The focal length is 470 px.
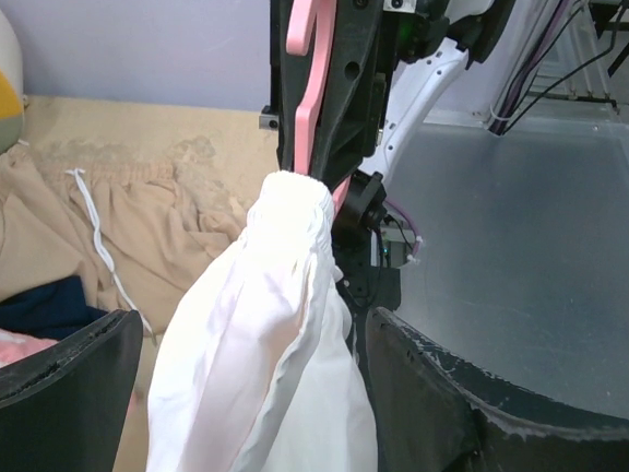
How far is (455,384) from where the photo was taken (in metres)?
0.087

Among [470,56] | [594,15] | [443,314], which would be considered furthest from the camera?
[594,15]

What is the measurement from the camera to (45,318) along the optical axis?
559 mm

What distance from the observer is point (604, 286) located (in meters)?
0.693

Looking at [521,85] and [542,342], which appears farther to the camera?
[521,85]

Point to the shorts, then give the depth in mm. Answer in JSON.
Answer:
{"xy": [265, 344], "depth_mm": 167}

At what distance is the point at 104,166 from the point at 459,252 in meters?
0.579

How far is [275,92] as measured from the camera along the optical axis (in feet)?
0.959

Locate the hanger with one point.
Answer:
(320, 69)

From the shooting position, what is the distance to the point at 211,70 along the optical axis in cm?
84.1

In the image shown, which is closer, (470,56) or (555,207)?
(470,56)

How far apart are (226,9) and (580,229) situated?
0.654 meters

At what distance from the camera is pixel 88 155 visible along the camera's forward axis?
2.531 ft

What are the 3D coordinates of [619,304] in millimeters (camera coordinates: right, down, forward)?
(421, 95, 680)

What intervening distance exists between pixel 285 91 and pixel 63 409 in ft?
0.635

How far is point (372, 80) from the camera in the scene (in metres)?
0.264

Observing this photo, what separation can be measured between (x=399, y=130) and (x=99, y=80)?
1.992 feet

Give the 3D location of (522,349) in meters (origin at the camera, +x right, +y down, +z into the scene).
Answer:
(0.270, 0.148, 0.633)

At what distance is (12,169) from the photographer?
0.677 metres
